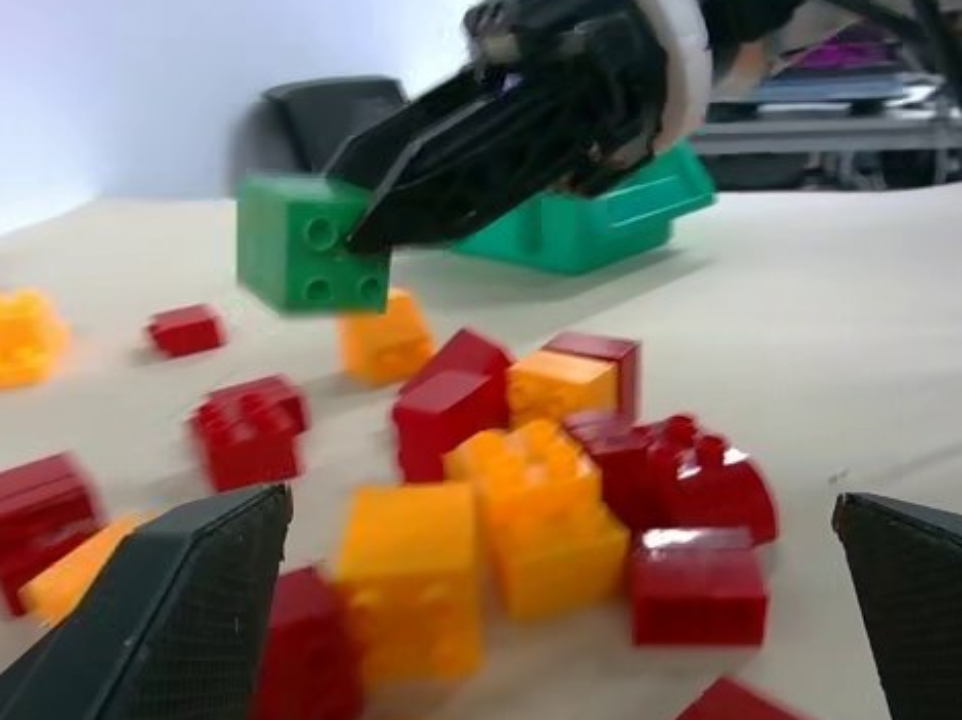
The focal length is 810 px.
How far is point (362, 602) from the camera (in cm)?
18.7
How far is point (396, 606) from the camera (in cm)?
18.9
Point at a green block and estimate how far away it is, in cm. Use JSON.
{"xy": [571, 236], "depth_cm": 48.9}
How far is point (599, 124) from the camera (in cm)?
22.6
